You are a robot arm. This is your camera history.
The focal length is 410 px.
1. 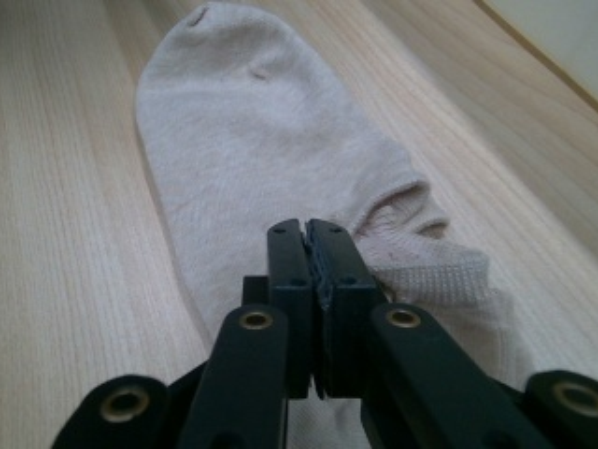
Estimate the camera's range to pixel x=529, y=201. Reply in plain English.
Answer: It's 14.3 centimetres away.
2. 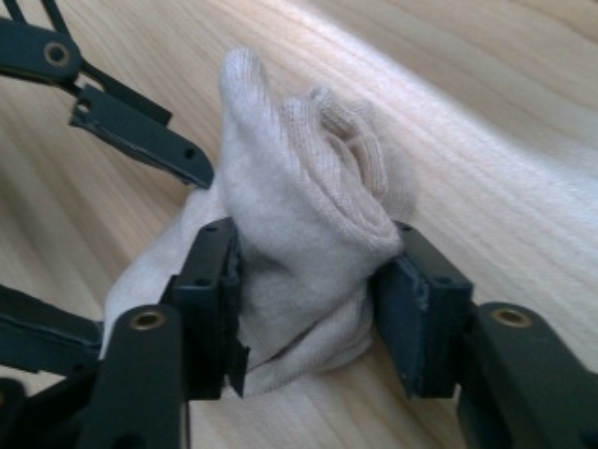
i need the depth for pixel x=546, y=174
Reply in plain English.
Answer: Estimated at 10.6 centimetres.
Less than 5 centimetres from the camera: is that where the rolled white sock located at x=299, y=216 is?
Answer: no
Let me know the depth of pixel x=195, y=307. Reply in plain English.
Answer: Somewhere near 6.3 centimetres.
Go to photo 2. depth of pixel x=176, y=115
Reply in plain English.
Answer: It's 14.1 centimetres away.
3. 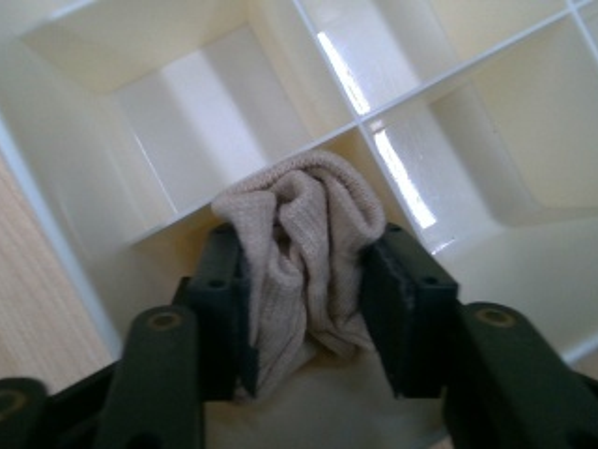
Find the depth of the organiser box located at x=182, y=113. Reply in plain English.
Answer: Its depth is about 14.5 centimetres.
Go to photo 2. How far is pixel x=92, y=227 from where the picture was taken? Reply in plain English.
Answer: I'd estimate 14.2 centimetres.
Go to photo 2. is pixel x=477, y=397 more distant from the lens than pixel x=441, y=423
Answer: no
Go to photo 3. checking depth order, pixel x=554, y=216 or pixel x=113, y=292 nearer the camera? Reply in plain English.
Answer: Pixel x=113, y=292 is closer.
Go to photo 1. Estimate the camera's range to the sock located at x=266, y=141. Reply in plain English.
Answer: Looks like 16.1 centimetres.
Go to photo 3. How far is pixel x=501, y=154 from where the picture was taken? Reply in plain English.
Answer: 15.6 centimetres or so.
